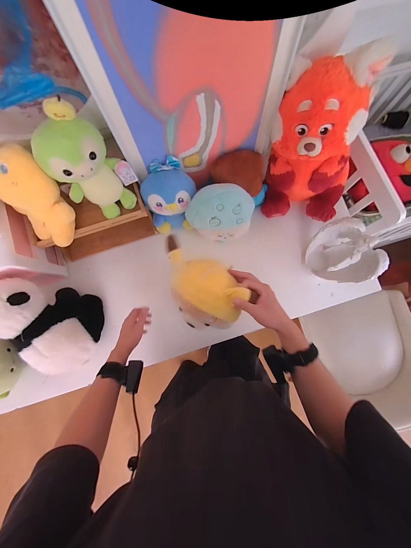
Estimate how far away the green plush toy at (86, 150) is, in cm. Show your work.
Opposite edges: (42, 106), (136, 203)
Physical size ≈ 31.6 cm
Size in the image = √((136 − 42)² + (203 − 106)²) = 135 px
Focal length ≈ 210 px
Depth = focal length × physical size / size in the image = 210 × 31.6 / 135 = 49.2 cm
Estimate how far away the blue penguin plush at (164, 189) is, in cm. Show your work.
Opposite edges: (168, 155), (168, 233)
Physical size ≈ 23.9 cm
Size in the image = 233 − 155 = 78 px
Depth = focal length × physical size / size in the image = 210 × 23.9 / 78 = 64.3 cm
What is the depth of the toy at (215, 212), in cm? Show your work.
Opposite edges: (185, 212), (253, 212)
Physical size ≈ 20.6 cm
Size in the image = 253 − 185 = 68 px
Depth = focal length × physical size / size in the image = 210 × 20.6 / 68 = 63.6 cm
